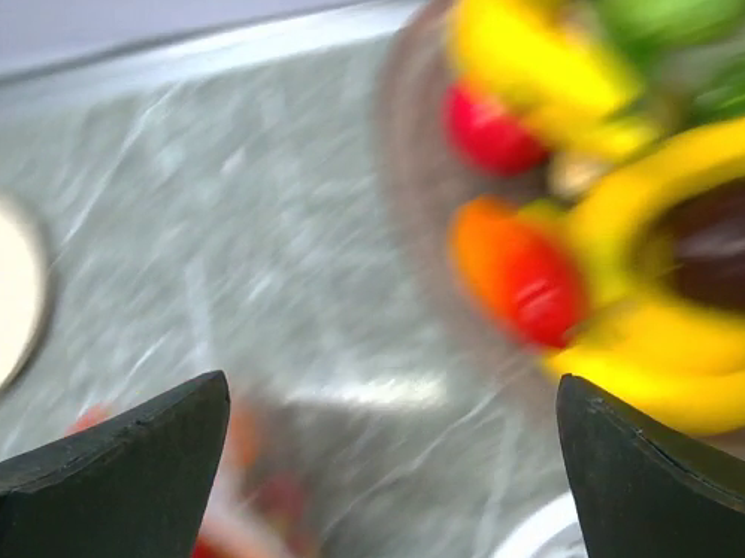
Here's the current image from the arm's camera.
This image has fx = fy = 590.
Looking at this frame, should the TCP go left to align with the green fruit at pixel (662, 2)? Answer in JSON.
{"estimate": false}
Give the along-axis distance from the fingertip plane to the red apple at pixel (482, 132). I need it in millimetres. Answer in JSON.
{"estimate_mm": 233}
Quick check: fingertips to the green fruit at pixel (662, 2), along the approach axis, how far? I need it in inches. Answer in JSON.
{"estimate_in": 8.1}
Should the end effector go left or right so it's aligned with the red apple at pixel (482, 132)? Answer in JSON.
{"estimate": "right"}
